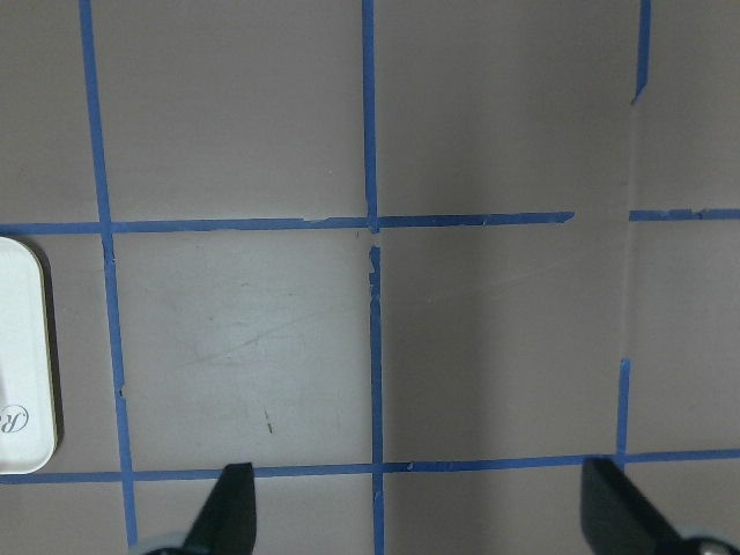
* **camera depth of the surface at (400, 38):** 0.468 m
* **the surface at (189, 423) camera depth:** 0.512 m
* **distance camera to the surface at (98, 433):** 0.510 m
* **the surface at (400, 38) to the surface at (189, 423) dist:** 0.404 m
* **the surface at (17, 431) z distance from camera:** 0.504 m
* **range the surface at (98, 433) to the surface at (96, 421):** 0.012 m
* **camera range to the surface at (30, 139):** 0.470 m
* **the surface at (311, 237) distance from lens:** 0.490 m
